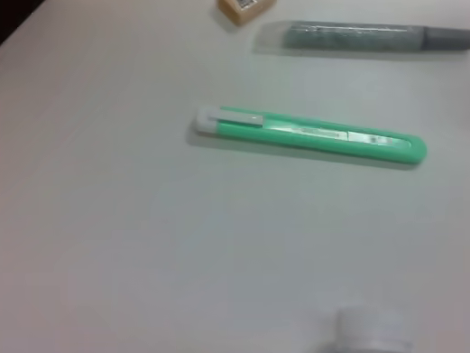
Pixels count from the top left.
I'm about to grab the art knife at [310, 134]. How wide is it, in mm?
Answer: 17 mm
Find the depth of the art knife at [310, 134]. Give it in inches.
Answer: 11.6 in
